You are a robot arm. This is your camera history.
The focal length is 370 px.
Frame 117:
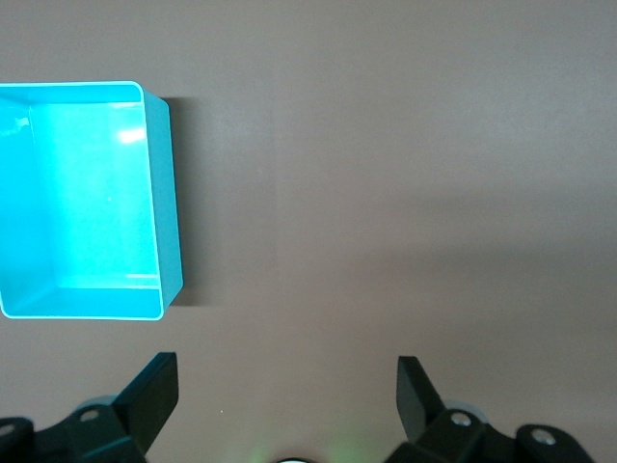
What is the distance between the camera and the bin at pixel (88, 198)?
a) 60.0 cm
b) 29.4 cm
a
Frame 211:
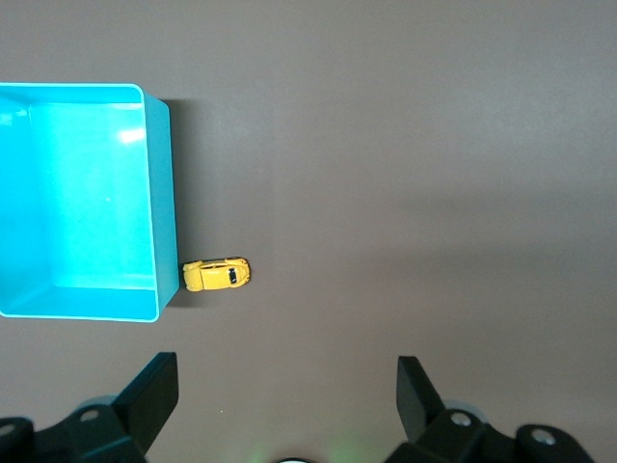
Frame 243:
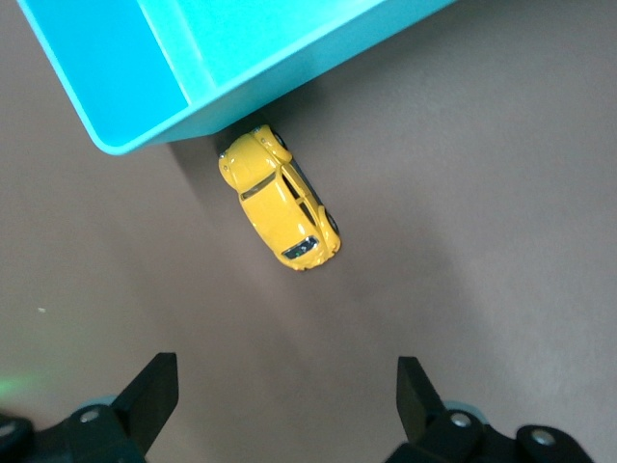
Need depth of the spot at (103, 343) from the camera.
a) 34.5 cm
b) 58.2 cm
a
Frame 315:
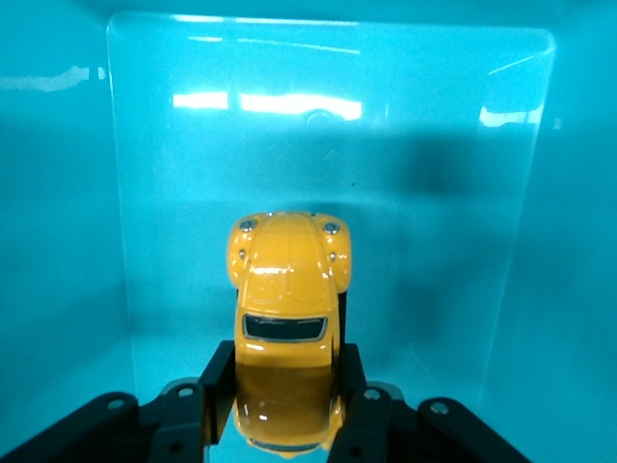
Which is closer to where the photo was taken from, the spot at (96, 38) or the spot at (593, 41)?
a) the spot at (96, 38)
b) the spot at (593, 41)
b
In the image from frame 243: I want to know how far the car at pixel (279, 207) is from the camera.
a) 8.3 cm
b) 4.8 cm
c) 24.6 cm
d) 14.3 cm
c
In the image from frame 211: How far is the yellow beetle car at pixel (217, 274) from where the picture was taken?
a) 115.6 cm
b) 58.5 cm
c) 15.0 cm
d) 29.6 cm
b
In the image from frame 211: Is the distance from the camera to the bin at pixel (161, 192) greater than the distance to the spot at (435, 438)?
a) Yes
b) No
a
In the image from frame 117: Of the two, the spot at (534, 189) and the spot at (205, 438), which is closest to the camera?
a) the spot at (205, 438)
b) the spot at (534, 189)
b
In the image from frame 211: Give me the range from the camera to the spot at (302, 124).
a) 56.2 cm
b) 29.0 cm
a
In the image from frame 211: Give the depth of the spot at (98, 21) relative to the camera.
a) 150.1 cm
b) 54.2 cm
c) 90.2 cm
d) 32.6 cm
b
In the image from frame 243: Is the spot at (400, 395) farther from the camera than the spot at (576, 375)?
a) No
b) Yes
a
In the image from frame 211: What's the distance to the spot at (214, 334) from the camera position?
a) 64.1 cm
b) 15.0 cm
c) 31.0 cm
a
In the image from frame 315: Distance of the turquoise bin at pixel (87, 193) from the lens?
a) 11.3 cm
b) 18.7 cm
b
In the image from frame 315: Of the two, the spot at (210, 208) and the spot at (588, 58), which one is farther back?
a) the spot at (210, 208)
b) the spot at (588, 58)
a
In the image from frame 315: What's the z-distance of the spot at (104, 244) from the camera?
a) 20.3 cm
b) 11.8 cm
a
